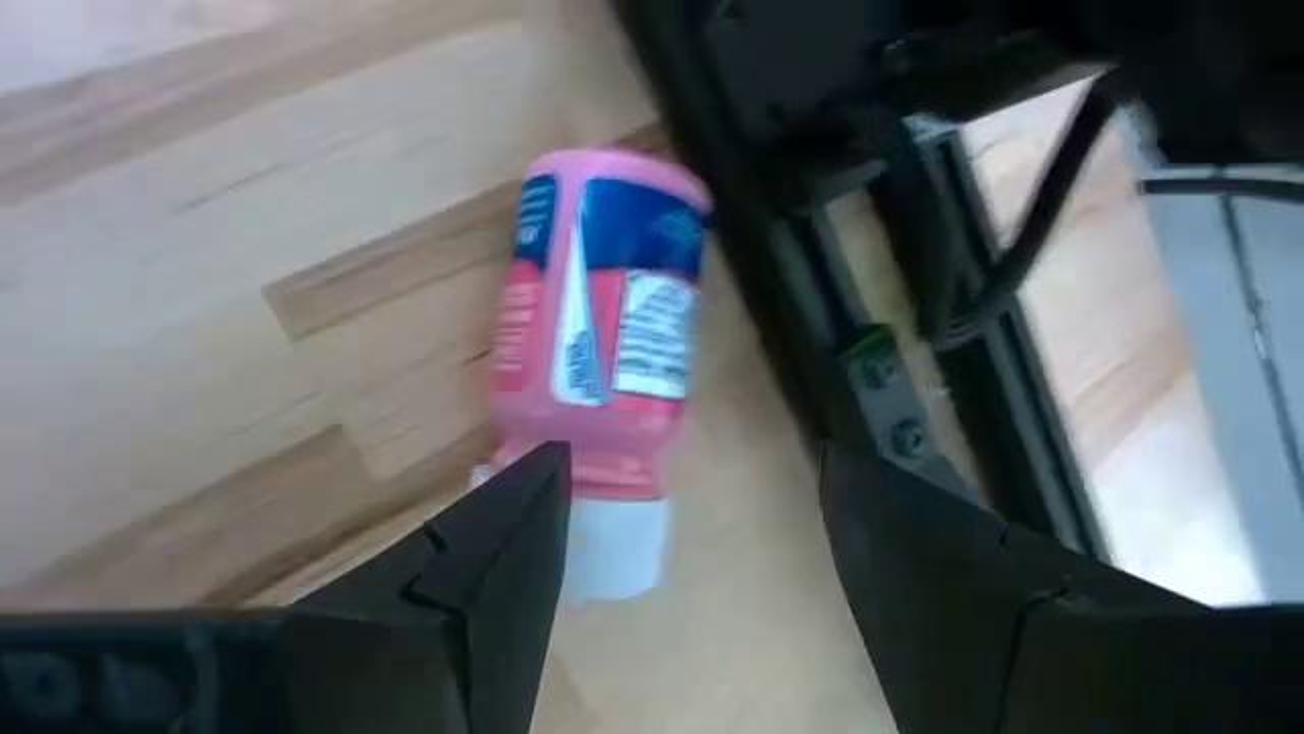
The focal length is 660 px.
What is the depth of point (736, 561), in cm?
17.4
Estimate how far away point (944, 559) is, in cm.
7.1
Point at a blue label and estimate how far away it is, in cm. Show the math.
Position in the image: (640, 223)
Opposite edges: (637, 267), (646, 188)
Size in the image = √((646 - 637)² + (267 - 188)²) = 80 px
True size ≈ 1.5 cm
Depth = focal length · true size / size in the image = 660 · 1.5 / 80 = 12.4 cm
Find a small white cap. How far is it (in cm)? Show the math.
Position in the image: (618, 543)
Opposite edges: (617, 502), (617, 598)
Size in the image = 598 - 502 = 96 px
True size ≈ 1.9 cm
Depth = focal length · true size / size in the image = 660 · 1.9 / 96 = 13.1 cm
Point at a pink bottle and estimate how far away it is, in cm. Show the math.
Position in the image: (600, 294)
Opposite edges: (494, 363), (687, 384)
Size in the image = √((687 - 494)² + (384 - 363)²) = 194 px
True size ≈ 3.6 cm
Depth = focal length · true size / size in the image = 660 · 3.6 / 194 = 12.2 cm
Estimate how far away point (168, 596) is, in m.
0.119
